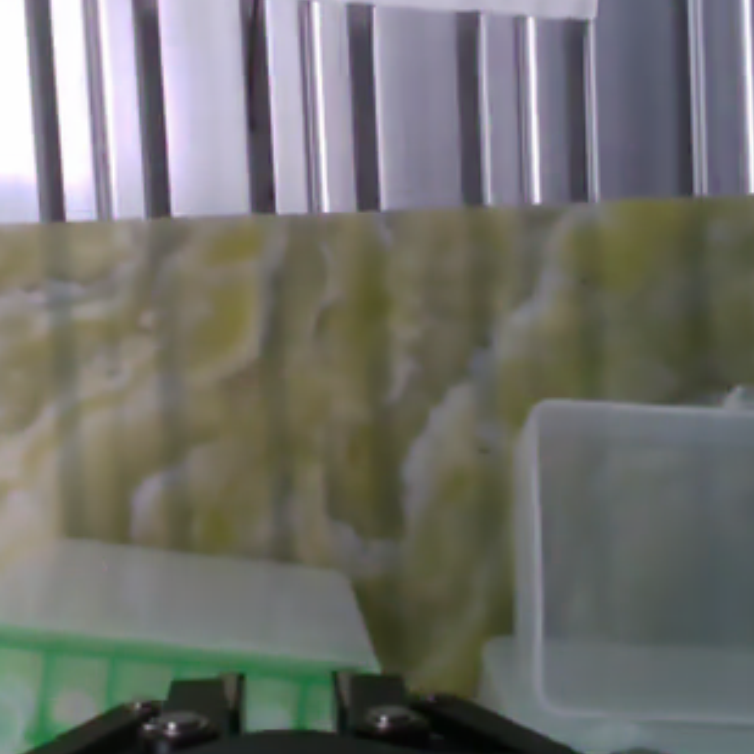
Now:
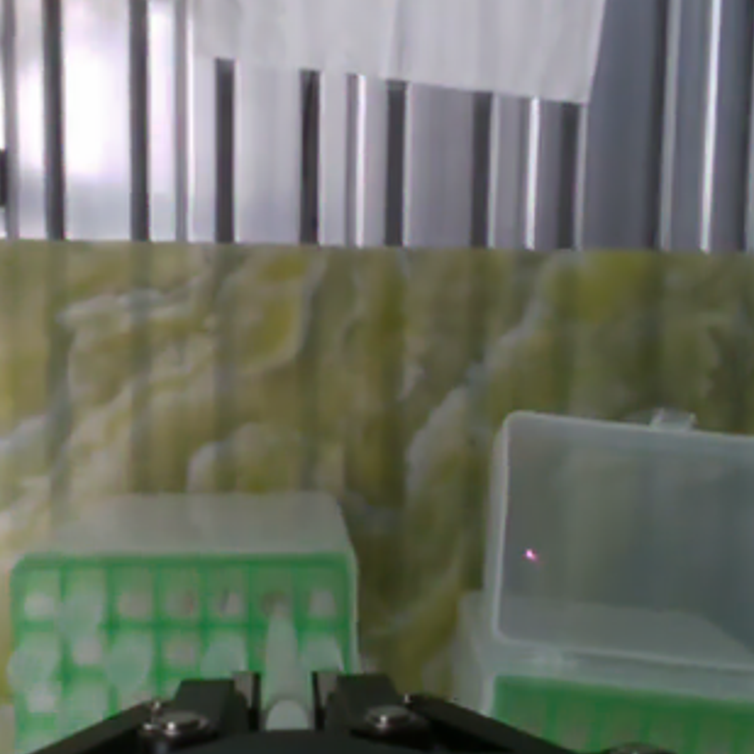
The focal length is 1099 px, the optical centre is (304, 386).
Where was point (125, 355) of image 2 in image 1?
[44, 366]
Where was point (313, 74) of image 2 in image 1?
[255, 2]
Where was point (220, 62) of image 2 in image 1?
out of view
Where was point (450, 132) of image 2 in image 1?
[429, 64]
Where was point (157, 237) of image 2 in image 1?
[74, 216]
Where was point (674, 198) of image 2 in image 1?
[713, 132]
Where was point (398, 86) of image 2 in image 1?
[362, 11]
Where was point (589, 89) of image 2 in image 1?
[596, 1]
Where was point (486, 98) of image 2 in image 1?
[472, 19]
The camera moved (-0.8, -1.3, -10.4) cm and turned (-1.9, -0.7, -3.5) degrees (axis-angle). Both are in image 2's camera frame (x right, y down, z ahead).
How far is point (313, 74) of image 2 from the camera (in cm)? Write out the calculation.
Match in image 1: (255, 2)
Lens distortion: small
Corrected for the turn = (255, 2) rotated by (1.9, 0.7, 3.5) degrees = (293, -41)
Disparity in y = -41 − 74 = -115 px
Pixels from centre = -41 − 386 = -427 px
Depth = (focal length × move down − pixels from centre × move ahead) / disparity = (1099 × (-1.3) − (-427) × (-10.4)) / (-115) = (-1428.7 − 4440.8) / (-115) = -5869.5 / (-115) = 51.0 cm
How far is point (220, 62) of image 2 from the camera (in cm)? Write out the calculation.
Match in image 1: out of view, so can't triangulate
Estimated depth ≈ 50.9 cm
